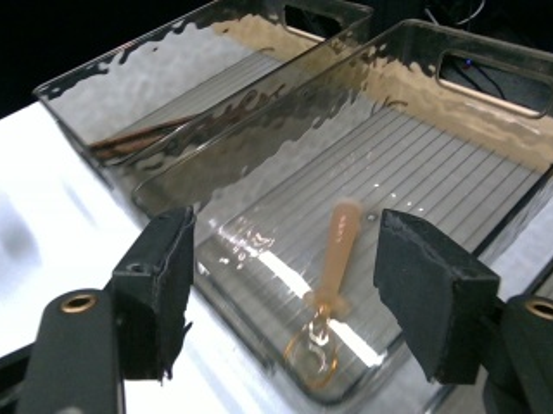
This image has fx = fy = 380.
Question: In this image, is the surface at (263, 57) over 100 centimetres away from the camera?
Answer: No

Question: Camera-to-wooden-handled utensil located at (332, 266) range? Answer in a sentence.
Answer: The camera sees the wooden-handled utensil located at (332, 266) at a depth of 24.5 centimetres.

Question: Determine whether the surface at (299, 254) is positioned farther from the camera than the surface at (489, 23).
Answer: No

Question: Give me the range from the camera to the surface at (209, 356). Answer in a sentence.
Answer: In camera coordinates, the surface at (209, 356) has a depth of 21.6 centimetres.

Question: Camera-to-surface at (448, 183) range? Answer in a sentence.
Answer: The surface at (448, 183) lies at roughly 28.6 centimetres from the camera.

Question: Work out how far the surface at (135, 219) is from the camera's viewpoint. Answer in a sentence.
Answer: The picture puts the surface at (135, 219) at a depth of 27.4 centimetres.

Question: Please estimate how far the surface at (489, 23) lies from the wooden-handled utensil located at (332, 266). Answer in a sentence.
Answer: The real-world distance between the surface at (489, 23) and the wooden-handled utensil located at (332, 266) is approximately 164.8 centimetres.

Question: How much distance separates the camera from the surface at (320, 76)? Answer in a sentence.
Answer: Looking through the camera, the surface at (320, 76) is about 27.6 centimetres away.

